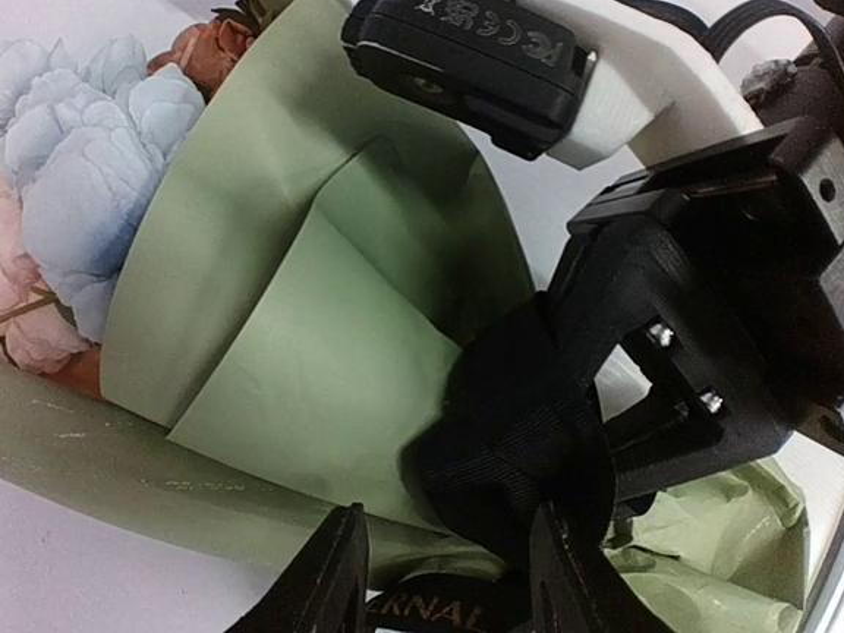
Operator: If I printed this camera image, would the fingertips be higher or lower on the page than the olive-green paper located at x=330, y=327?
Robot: lower
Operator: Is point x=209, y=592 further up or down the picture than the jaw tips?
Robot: down
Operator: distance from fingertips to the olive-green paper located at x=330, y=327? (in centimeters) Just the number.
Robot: 4.9
